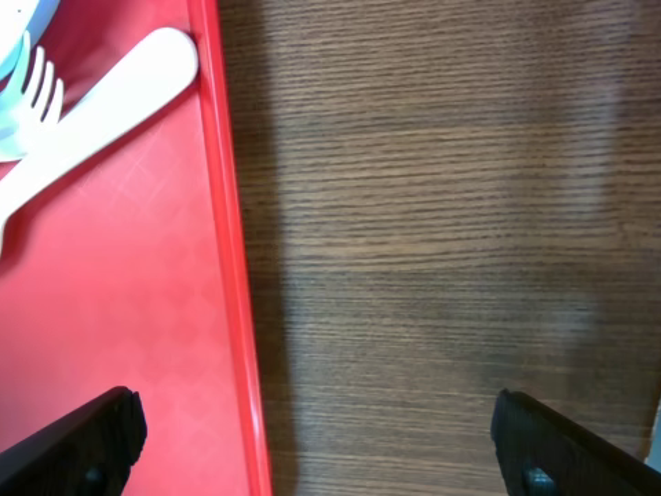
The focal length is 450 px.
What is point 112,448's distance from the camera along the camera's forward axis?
80mm

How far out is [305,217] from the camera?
0.558 ft

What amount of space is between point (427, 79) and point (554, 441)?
120 mm

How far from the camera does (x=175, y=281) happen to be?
182mm

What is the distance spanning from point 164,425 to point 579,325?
178 millimetres

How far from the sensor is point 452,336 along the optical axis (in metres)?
0.174

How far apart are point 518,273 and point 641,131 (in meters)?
0.060

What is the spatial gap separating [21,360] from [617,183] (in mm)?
257

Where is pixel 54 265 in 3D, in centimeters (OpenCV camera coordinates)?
(-11.9, 0.7, 18.8)

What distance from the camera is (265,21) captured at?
0.155 meters

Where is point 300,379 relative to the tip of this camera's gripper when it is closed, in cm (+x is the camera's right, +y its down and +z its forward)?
(-1.0, 2.1, 9.2)

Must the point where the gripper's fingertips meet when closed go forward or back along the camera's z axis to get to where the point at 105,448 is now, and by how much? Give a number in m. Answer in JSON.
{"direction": "back", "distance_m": 0.017}

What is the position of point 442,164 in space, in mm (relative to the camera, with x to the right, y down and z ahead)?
(40, -29, 159)

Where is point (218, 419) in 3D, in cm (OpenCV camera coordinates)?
(-5.0, 7.6, 19.5)

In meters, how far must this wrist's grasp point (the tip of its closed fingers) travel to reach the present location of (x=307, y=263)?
0.085

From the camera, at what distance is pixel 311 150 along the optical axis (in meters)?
0.164

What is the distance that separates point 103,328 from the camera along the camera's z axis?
0.630 ft

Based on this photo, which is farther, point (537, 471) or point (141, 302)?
point (141, 302)

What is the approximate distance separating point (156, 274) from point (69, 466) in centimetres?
12.2

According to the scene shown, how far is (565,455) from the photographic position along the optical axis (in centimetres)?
7.0

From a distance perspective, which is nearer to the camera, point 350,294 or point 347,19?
point 347,19

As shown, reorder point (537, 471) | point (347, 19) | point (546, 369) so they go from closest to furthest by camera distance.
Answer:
point (537, 471)
point (347, 19)
point (546, 369)

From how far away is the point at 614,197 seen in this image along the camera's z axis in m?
0.154

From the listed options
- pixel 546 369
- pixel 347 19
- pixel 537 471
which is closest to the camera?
pixel 537 471

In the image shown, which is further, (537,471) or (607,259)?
(607,259)

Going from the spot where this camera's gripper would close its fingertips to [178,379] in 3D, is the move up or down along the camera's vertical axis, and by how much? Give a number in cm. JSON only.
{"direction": "down", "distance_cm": 2.3}

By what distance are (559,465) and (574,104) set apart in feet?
0.397
